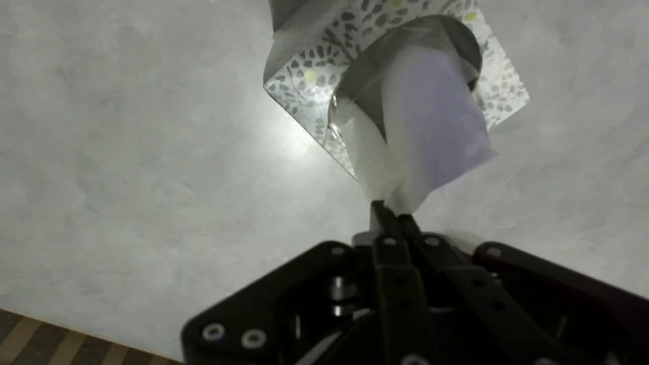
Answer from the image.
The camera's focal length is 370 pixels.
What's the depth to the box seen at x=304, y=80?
About 204 millimeters.
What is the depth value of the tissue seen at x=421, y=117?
About 163 millimeters.
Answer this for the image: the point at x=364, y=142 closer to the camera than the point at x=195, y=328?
No.
